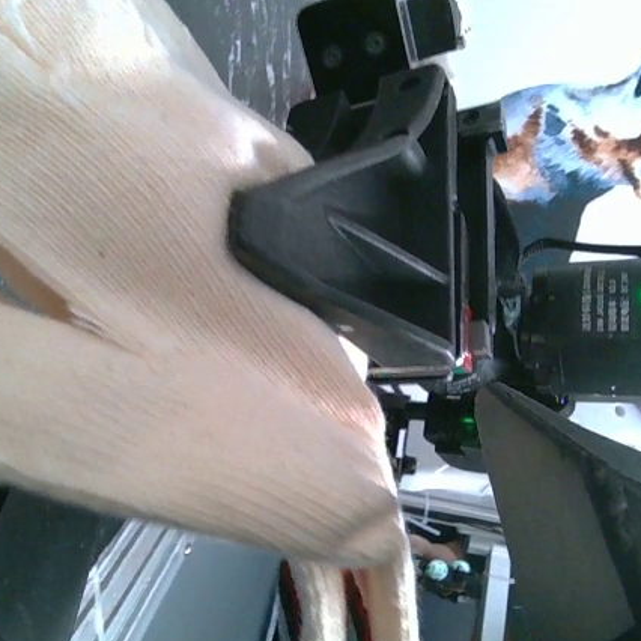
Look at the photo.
<question>how much left or right till im lined up with the glove seen at (x=24, y=95)
[cm]</question>
<answer>left by 4.3</answer>
